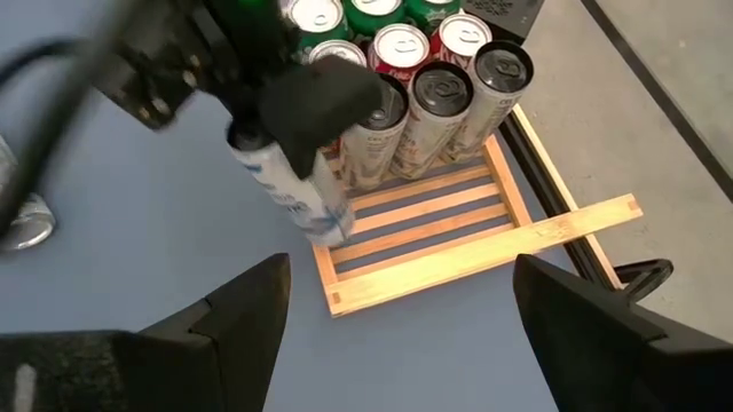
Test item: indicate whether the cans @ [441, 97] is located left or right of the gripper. right
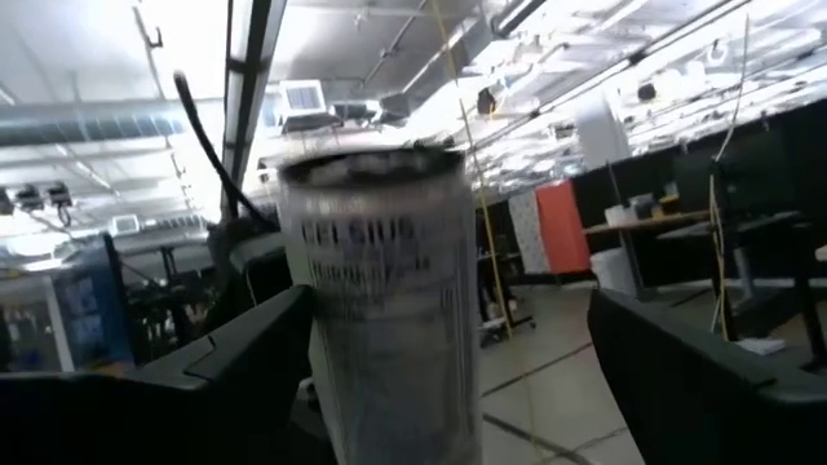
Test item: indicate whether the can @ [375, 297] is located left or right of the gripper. left
